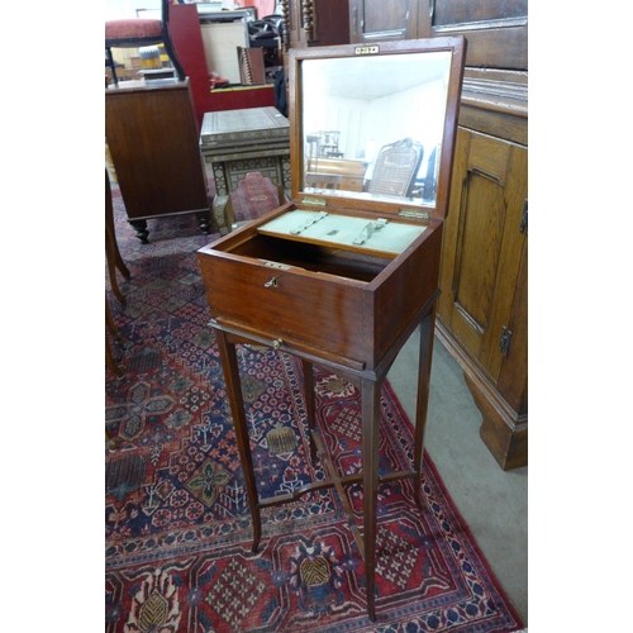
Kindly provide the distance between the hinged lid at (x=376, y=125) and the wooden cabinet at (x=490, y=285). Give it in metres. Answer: 0.70
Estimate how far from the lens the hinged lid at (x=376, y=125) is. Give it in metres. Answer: 1.18
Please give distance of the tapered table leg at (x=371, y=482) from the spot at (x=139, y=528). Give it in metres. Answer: 0.78
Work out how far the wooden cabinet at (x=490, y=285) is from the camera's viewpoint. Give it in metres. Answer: 1.69
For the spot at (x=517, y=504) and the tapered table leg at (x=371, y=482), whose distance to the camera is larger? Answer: spot at (x=517, y=504)
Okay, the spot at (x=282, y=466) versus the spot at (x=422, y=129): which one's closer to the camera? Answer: spot at (x=422, y=129)
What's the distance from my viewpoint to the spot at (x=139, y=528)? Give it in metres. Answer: 1.62
